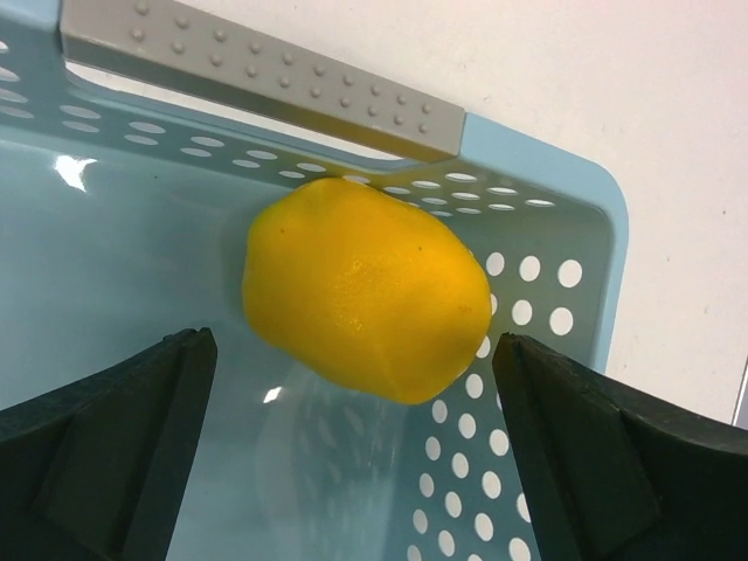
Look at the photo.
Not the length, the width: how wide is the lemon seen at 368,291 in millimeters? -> around 74 mm
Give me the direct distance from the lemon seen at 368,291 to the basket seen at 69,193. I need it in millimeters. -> around 95 mm
